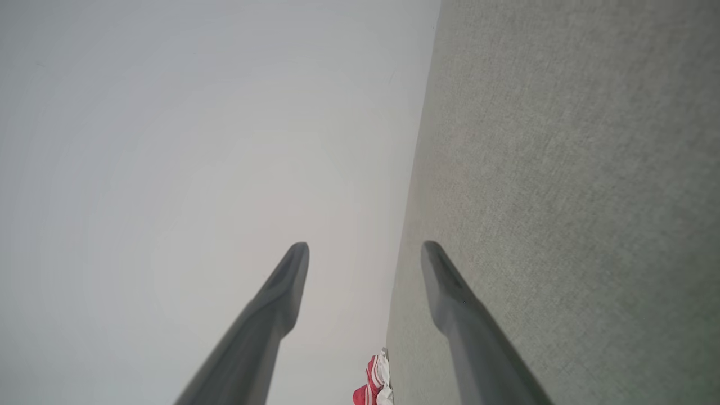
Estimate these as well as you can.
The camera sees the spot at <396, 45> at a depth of 477 mm.
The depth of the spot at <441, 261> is 88 mm.
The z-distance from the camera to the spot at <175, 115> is 507 mm.
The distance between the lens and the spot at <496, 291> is 191 mm.
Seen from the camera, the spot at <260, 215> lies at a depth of 612 mm.
